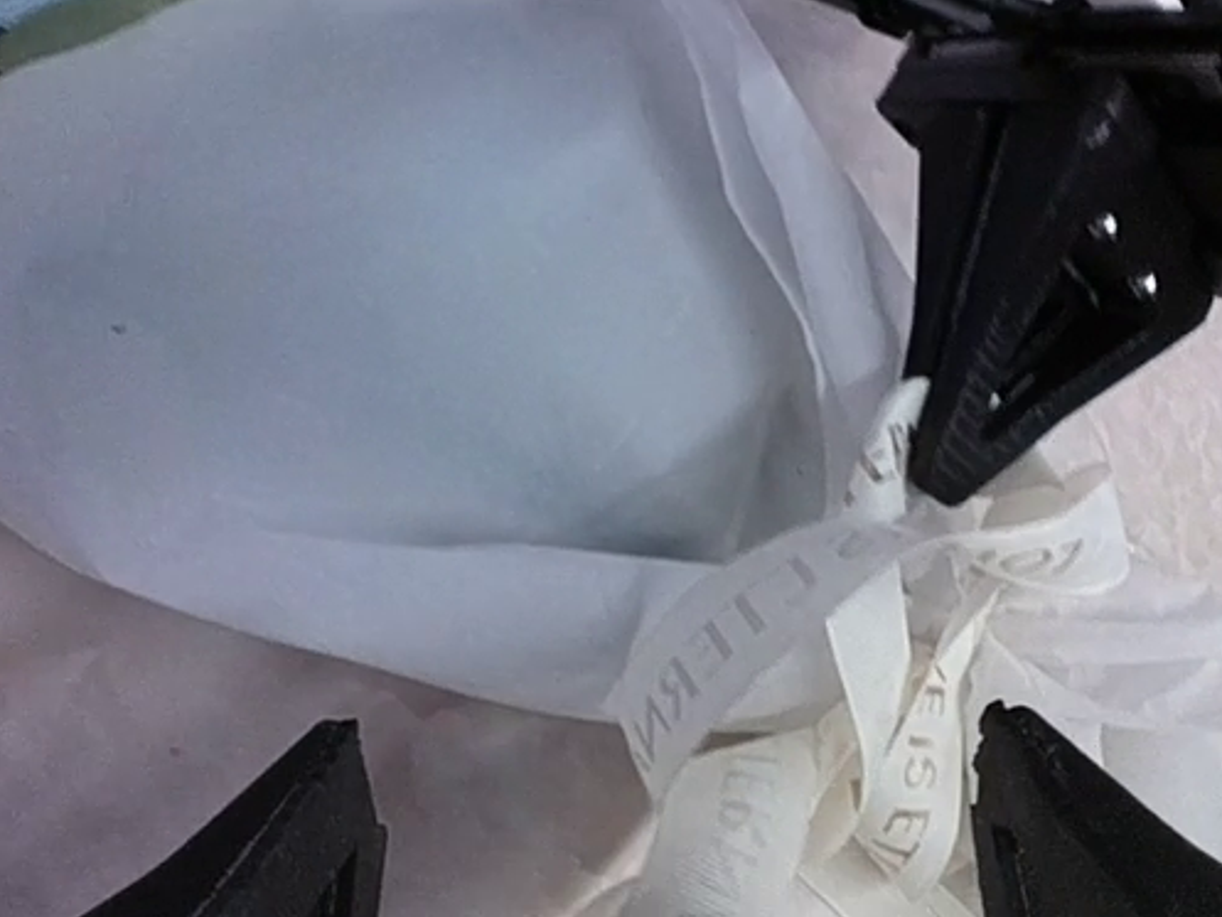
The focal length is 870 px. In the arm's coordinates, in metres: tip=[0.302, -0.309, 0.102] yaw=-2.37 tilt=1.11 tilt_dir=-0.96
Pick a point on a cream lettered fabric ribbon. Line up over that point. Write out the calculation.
Cream lettered fabric ribbon: pixel (760, 642)
Where the gripper would land: (539, 820)
Error right in the image: about 0.024 m
Error up in the image: about 0.024 m
Image right, in the arm's axes = (cos(yaw), sin(yaw)) = (cos(-2.37), sin(-2.37)) = (-0.717, -0.697)
Image up, in the arm's axes = (-sin(yaw), cos(yaw)) = (0.697, -0.717)
Move = error right * image right + error up * image up = 0.024 * (-0.717, -0.697) + 0.024 * (0.697, -0.717) = (0.000, -0.034) m
New position = tip + move = (0.302, -0.309) + (0.000, -0.034) = (0.302, -0.343) m
Distance to move = sqrt(0.000^2 + (-0.034)^2) = 0.034 m
Already lined up (within 0.02 m)? 0.034 >= 0.02, so no
